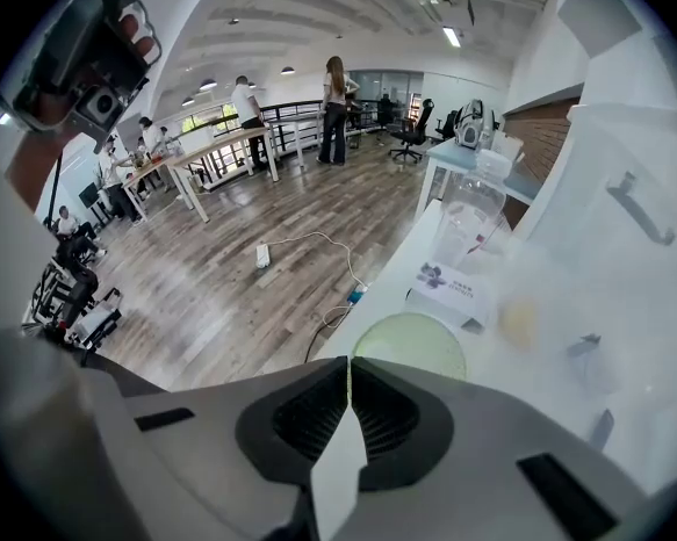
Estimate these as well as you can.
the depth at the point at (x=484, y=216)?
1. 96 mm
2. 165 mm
2. 165 mm
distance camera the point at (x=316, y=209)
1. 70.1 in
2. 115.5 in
1. 70.1 in
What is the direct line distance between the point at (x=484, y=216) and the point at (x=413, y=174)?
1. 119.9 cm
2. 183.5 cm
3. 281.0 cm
3. 281.0 cm
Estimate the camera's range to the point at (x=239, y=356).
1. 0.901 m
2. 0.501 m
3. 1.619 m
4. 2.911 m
1. 0.901 m
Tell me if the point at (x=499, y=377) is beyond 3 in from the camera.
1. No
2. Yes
2. Yes
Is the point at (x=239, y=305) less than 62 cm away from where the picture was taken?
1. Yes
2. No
2. No
